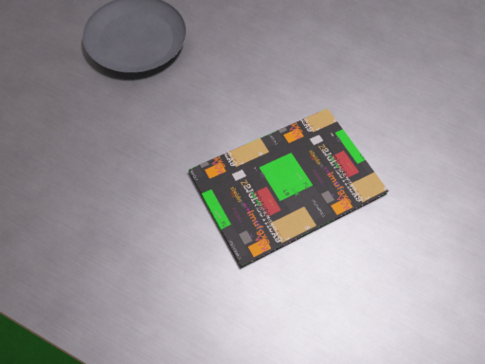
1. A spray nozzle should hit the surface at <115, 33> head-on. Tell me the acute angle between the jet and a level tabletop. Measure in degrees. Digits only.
90
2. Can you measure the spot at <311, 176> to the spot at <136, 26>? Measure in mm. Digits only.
415
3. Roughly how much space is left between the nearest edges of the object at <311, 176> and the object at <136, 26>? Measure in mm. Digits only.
191
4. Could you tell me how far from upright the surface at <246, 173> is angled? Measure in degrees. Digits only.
90
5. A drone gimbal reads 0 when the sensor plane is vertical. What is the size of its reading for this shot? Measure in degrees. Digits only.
62
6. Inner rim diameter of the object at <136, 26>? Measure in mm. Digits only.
173
